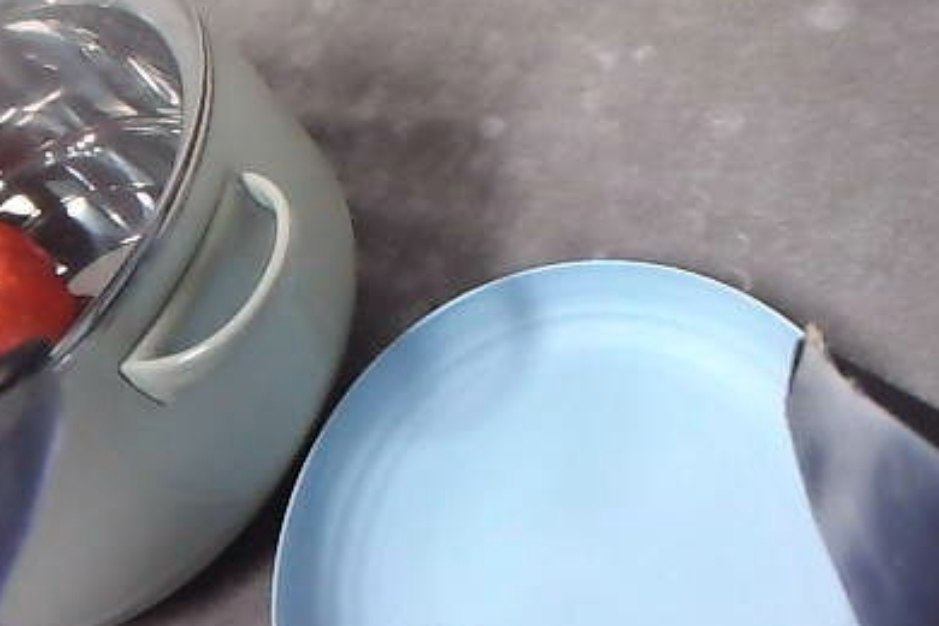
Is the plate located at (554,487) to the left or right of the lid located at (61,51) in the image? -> right
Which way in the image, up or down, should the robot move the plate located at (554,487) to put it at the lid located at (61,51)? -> up
